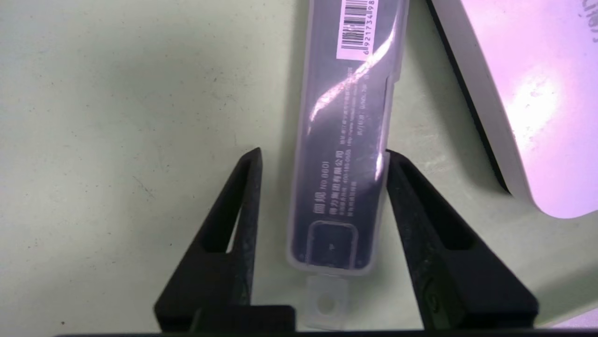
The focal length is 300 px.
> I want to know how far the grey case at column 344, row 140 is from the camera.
11.3 centimeters
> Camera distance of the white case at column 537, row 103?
9.2 centimeters
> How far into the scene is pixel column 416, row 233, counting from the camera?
9.7 centimeters
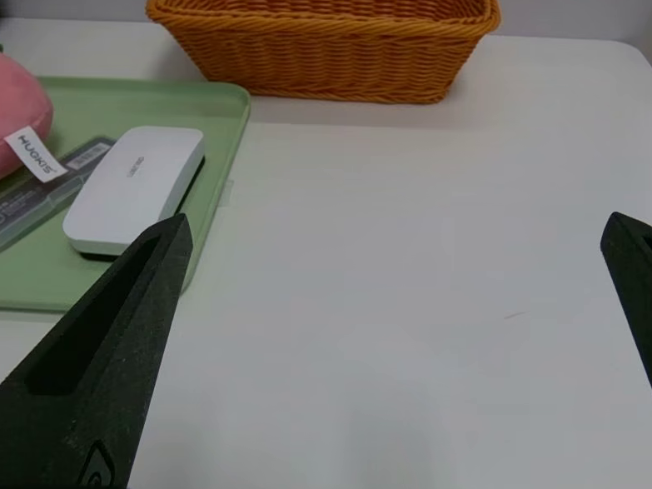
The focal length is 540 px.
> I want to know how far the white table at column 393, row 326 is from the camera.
31.5 centimeters
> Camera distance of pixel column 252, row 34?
43.7 centimeters
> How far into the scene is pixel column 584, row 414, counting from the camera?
27.2 centimeters
